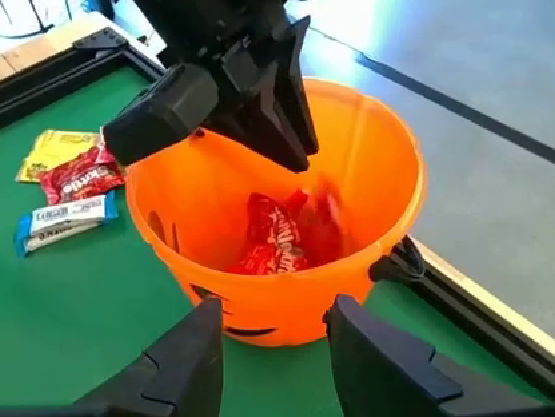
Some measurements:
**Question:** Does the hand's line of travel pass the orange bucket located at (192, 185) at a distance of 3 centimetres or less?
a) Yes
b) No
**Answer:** b

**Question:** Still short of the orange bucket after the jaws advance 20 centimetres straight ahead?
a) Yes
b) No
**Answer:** a

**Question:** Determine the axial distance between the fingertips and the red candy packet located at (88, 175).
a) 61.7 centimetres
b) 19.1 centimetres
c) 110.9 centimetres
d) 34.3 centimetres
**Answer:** d

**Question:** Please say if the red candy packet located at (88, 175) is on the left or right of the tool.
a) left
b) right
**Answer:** a

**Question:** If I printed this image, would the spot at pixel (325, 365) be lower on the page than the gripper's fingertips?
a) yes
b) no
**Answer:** a

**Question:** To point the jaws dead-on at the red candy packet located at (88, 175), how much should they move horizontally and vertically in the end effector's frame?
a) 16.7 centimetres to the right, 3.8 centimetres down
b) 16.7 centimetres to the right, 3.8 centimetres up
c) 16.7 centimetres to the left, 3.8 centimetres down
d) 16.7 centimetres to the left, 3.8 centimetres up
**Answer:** c

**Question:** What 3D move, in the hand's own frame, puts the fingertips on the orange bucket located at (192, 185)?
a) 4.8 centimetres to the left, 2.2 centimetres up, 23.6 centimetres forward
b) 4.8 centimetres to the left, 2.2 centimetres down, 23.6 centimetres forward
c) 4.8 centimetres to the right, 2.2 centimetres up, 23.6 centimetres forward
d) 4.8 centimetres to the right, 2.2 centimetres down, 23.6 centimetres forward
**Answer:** b

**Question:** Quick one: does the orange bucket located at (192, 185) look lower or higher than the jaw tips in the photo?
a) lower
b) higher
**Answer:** b

